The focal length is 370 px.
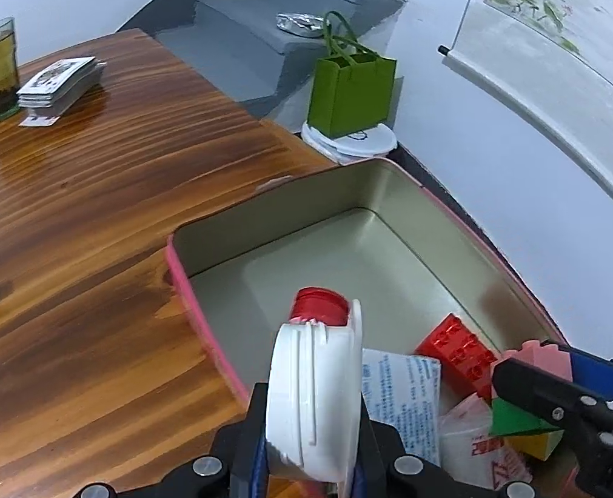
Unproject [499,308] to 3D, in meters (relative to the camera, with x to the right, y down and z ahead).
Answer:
(0.136, 0.038, 0.235)

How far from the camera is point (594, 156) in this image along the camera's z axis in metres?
0.71

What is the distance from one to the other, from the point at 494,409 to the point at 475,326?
0.12 m

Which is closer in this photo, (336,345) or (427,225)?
(336,345)

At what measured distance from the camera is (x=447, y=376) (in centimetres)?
21.8

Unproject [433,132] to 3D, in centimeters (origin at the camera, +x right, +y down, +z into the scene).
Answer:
(43.6, -41.6, 120.2)

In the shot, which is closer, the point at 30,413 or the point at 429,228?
the point at 30,413

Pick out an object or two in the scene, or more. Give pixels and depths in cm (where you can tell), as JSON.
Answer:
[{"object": "pink tin", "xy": [188, 271]}, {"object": "white lid", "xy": [315, 404], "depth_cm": 8.5}]

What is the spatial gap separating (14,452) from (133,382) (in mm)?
96

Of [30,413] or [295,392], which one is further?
[30,413]

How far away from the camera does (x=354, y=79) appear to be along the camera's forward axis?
1.05m

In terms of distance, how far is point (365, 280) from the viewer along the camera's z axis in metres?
0.27

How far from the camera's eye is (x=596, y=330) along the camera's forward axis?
82.1 centimetres

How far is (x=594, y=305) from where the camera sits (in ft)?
2.69

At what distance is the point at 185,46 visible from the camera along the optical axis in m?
1.43

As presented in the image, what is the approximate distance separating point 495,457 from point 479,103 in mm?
1099

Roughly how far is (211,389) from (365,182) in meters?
0.19

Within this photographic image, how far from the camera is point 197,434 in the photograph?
182 mm
